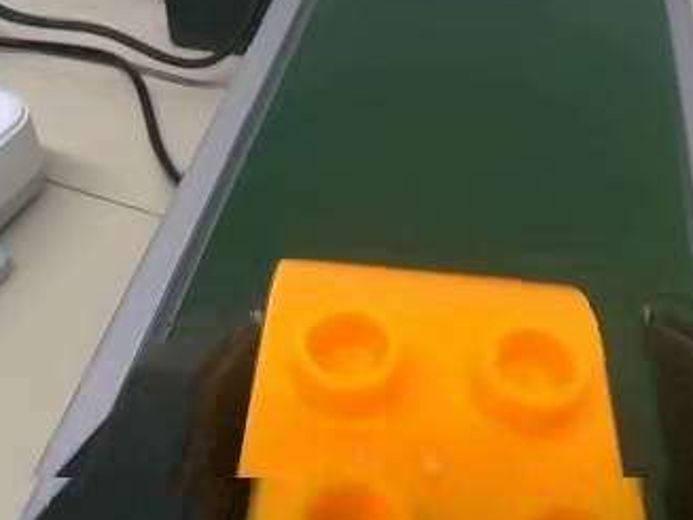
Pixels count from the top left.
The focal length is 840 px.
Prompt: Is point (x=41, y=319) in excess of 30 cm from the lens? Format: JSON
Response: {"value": false}

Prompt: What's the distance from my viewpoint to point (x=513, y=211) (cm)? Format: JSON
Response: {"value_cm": 14.8}

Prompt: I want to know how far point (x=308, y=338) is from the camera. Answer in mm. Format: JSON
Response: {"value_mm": 79}

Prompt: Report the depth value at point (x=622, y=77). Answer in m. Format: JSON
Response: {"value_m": 0.180}

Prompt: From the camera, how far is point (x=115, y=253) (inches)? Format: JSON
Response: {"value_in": 9.4}

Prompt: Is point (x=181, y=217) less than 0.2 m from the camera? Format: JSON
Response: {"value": true}

